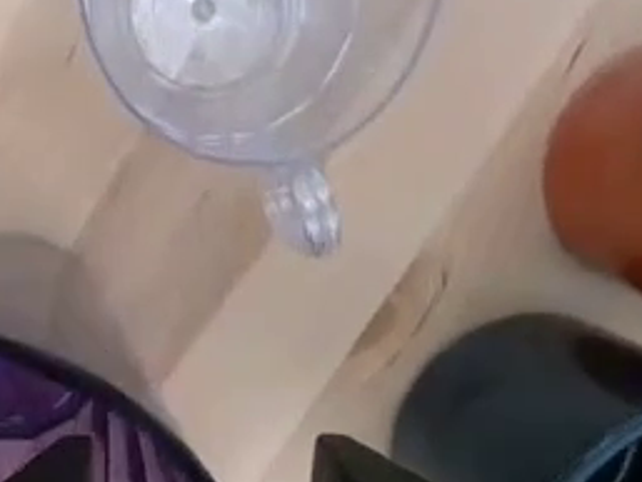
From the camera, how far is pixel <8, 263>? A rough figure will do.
around 227 mm
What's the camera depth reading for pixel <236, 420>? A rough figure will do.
around 255 mm
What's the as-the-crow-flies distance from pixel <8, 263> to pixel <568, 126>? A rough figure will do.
around 168 mm
